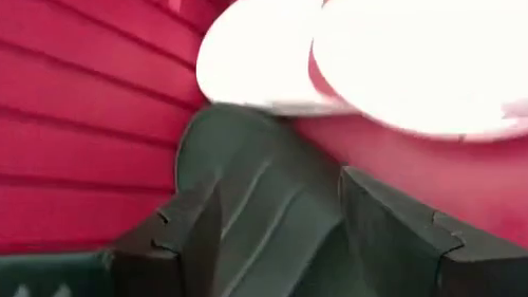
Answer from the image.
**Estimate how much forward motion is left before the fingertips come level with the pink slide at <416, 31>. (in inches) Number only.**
1.9

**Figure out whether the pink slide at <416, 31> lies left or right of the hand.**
right

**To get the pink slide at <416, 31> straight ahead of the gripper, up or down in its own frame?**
up

